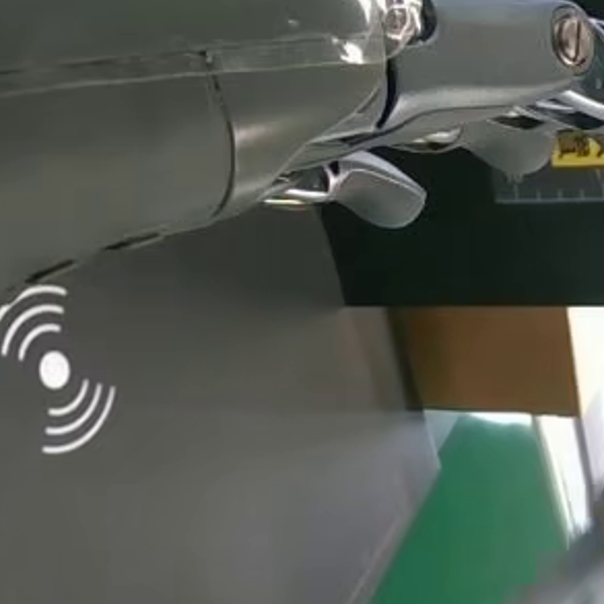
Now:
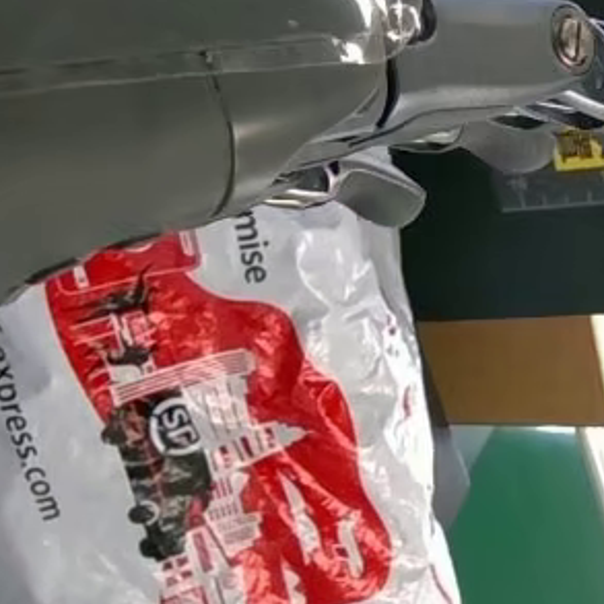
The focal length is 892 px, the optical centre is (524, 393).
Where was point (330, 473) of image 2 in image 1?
moved
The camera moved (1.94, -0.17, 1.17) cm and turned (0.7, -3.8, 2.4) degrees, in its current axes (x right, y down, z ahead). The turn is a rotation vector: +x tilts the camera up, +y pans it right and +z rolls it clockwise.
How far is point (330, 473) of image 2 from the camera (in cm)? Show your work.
Match in image 1: it moved, so can't triangulate
Estimated depth ≈ 26.7 cm
